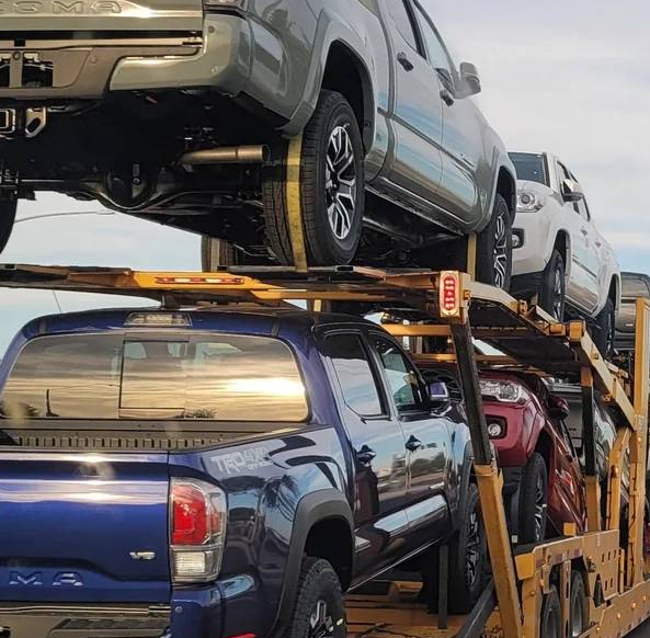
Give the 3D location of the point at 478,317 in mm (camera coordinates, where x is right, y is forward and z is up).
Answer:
(874, 8452, 9)

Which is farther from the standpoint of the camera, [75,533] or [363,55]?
[363,55]

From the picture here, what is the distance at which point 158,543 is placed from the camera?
200 inches

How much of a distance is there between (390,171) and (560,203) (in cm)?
520

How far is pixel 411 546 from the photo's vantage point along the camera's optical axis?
7.56 meters

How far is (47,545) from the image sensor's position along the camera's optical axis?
16.8 ft

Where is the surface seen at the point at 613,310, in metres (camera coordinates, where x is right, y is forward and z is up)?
(3.11, 16.05, 0.09)

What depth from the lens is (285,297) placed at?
6.97 m

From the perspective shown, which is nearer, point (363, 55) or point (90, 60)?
point (90, 60)

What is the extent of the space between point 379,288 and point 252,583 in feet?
5.68

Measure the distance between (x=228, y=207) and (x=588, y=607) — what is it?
4348 mm

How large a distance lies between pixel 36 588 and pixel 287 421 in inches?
67.4

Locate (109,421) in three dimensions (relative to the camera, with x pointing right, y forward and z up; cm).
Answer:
(-100, 686, -48)

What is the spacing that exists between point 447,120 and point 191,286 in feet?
10.5

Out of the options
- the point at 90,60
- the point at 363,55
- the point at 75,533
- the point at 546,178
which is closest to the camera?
the point at 75,533

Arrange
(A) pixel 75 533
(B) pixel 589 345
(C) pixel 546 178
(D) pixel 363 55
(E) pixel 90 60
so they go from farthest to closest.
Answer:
(C) pixel 546 178, (B) pixel 589 345, (D) pixel 363 55, (E) pixel 90 60, (A) pixel 75 533

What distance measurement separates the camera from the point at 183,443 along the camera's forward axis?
6647 mm

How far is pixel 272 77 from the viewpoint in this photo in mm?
6415

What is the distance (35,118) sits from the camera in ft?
20.4

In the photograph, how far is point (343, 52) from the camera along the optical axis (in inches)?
292

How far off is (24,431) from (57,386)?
0.86ft

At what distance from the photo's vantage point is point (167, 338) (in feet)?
22.5

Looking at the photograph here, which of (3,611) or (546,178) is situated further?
(546,178)
